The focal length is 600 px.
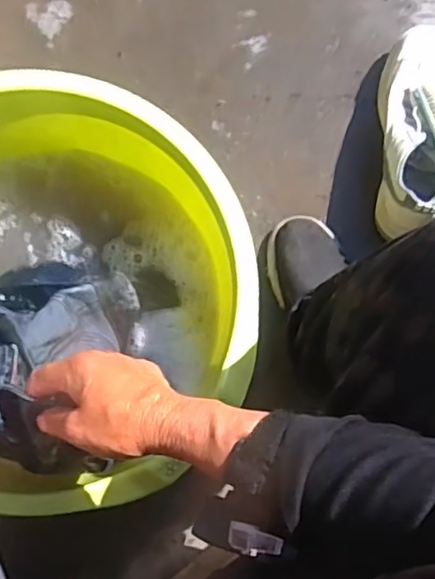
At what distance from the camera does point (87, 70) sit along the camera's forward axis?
81.3 centimetres

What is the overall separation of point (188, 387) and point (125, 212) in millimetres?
209

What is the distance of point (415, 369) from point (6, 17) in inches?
28.85

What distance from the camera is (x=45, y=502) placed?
0.513 m

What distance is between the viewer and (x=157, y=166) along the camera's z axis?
26.30 inches

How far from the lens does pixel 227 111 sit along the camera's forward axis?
804 millimetres

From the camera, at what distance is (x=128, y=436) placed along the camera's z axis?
0.385 metres

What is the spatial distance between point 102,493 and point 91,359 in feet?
0.586

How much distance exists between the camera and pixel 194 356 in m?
0.659

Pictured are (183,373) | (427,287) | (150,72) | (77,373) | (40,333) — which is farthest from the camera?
(150,72)

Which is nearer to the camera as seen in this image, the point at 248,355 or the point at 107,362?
the point at 107,362

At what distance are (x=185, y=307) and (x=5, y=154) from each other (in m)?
0.251

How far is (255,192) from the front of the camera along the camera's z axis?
2.559ft

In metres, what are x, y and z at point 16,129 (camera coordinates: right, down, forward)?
(-0.203, -0.159, 0.648)

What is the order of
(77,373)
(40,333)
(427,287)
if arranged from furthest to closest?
1. (40,333)
2. (77,373)
3. (427,287)

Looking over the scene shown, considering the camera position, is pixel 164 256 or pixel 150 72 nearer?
pixel 164 256

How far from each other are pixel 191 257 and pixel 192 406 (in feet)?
1.022

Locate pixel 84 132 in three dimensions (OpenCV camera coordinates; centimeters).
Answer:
(-13.8, -16.0, 66.0)

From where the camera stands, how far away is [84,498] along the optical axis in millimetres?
526

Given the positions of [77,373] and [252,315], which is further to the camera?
[252,315]

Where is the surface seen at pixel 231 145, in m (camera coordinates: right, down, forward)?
(0.019, -0.179, 0.792)

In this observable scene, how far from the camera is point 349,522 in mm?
316

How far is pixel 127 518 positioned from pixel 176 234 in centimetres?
34.3
